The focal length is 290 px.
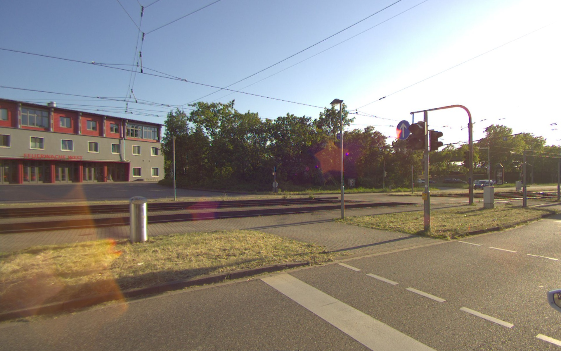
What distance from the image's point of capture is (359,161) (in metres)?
62.6

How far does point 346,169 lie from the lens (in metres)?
53.6

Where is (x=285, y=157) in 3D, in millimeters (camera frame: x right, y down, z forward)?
(524, -3114, 46258)

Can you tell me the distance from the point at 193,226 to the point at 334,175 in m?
45.1

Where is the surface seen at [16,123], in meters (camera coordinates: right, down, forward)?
(-40.19, -7.82, 43.46)

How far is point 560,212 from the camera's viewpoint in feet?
46.9

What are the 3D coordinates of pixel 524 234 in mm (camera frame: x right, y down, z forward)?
(6716, 1508, 7985)

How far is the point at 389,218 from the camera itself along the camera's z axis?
1031 centimetres

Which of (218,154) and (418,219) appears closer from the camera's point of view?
(418,219)

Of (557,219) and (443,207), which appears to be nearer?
(557,219)

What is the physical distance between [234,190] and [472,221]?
3177cm

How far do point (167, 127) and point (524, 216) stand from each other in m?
45.1

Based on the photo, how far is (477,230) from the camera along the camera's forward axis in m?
8.36

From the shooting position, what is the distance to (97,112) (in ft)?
173

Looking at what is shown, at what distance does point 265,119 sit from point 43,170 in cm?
3660

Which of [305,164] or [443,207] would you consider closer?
[443,207]

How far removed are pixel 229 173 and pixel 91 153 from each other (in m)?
26.3

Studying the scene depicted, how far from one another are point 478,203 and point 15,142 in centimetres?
5838

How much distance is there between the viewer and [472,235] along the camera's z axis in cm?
767

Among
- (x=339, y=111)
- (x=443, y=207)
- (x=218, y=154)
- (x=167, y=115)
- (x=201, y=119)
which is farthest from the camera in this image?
(x=201, y=119)

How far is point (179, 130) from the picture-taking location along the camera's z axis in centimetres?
4623

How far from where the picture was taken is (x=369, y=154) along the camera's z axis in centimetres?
5428

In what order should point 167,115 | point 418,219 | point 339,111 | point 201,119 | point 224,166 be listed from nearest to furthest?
point 418,219, point 339,111, point 167,115, point 201,119, point 224,166
